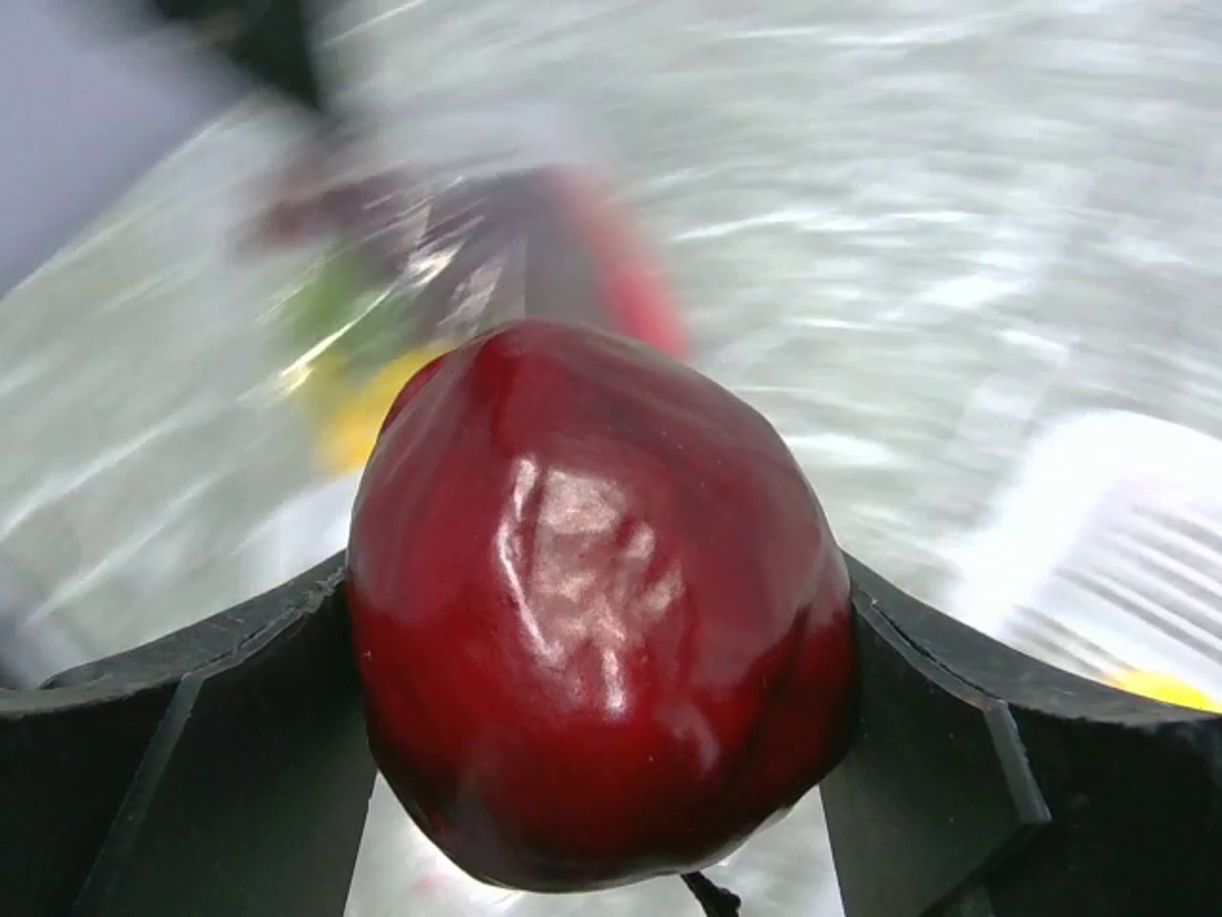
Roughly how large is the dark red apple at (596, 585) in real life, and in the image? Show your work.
Physical size ≈ 7.0 cm
Opposite edges: (556, 321), (642, 876)
Apparent size = sqrt((642 - 556)^2 + (876 - 321)^2) = 562 px
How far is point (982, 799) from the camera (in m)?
0.07
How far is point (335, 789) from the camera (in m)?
0.11
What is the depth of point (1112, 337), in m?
0.40
